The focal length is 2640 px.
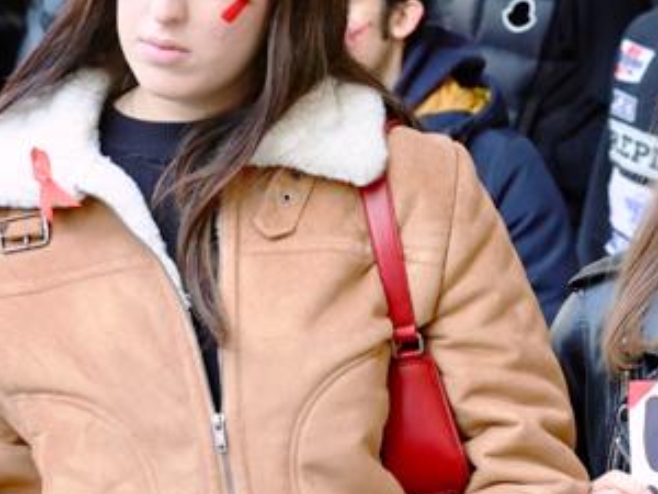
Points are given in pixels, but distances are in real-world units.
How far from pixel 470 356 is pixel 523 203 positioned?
2.19m

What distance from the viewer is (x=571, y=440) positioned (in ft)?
11.6

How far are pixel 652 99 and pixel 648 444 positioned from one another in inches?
103

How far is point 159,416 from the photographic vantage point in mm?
3271

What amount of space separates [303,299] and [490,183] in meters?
2.27

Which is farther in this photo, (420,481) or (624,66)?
(624,66)

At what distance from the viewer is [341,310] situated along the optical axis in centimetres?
334

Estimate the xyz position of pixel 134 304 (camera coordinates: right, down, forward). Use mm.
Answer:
(-243, 72, 3330)

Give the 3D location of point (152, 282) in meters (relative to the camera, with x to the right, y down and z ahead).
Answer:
(-0.22, 0.04, 3.34)

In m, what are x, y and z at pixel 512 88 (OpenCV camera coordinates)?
(0.51, -0.44, 7.38)

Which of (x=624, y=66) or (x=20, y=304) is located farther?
(x=624, y=66)

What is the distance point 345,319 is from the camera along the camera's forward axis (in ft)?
10.9

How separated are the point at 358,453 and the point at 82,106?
1.95ft

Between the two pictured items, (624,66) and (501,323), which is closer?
(501,323)

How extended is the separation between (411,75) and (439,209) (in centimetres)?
236

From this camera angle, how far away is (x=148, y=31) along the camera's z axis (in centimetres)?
339

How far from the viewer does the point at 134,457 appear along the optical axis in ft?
10.7

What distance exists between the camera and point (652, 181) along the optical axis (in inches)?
239

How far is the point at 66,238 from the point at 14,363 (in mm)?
178

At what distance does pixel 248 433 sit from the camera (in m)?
3.26

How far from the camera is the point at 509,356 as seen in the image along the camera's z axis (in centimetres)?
342
